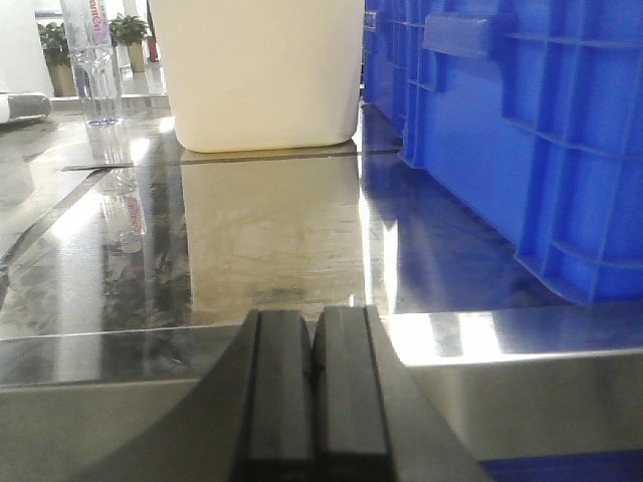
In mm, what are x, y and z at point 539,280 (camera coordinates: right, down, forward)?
(133, 37, 293)

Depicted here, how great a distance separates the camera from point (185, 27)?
0.523 m

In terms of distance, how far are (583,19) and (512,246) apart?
15.0cm

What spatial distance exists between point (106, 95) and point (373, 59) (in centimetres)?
39.5

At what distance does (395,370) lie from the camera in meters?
0.092

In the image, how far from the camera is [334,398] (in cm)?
8.1

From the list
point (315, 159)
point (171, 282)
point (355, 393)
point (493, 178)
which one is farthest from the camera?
point (315, 159)

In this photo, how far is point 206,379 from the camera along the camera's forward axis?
87mm

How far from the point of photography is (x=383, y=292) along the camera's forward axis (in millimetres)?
288

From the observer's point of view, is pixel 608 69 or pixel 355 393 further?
pixel 608 69

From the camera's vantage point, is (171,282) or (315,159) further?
(315,159)

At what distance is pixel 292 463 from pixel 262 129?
52.6cm

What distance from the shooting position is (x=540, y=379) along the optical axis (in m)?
0.216

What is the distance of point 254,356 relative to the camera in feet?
0.303

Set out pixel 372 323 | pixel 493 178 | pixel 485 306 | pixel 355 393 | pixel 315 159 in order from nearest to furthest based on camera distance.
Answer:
1. pixel 355 393
2. pixel 372 323
3. pixel 485 306
4. pixel 493 178
5. pixel 315 159

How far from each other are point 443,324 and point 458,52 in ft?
0.636

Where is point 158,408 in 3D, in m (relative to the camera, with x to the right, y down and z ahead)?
(-0.065, 0.081, 0.212)

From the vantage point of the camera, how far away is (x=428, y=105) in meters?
0.448

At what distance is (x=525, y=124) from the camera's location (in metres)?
0.291

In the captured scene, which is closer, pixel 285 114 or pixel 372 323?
pixel 372 323

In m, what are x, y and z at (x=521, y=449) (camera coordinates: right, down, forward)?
(0.095, 0.104, 0.225)

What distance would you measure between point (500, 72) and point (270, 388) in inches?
11.07

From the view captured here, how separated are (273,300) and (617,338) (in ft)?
0.557
